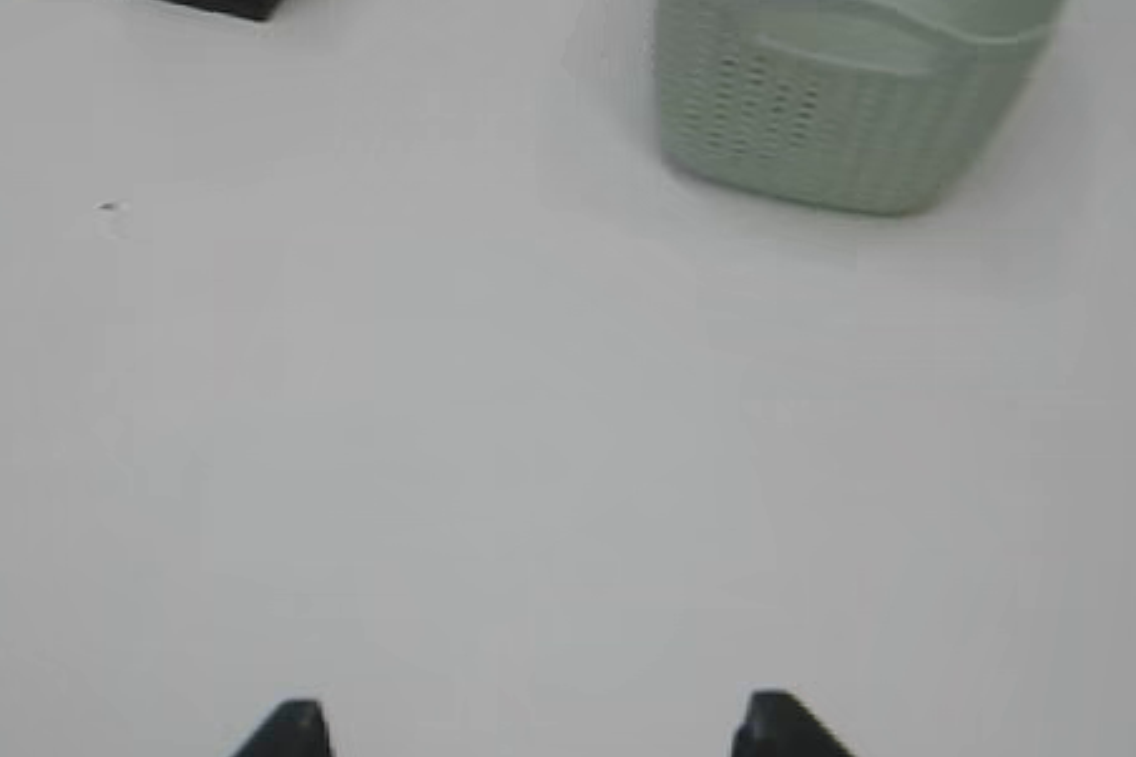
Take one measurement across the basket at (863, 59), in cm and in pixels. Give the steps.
Real span ~ 13.6 cm
Opposite edges: (654, 66), (1031, 66)
Span in pixels = 1031 - 654 = 377 px
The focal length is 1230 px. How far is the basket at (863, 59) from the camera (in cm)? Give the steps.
Distance from the camera = focal length * real span / span in pixels = 1230 * 13.6 / 377 = 44.4 cm
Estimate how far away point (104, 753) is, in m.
0.351
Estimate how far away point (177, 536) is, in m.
0.394
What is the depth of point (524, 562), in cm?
39.6
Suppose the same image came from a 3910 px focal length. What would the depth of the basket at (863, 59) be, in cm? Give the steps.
Distance from the camera = focal length * real span / span in pixels = 3910 * 13.6 / 377 = 141.1 cm
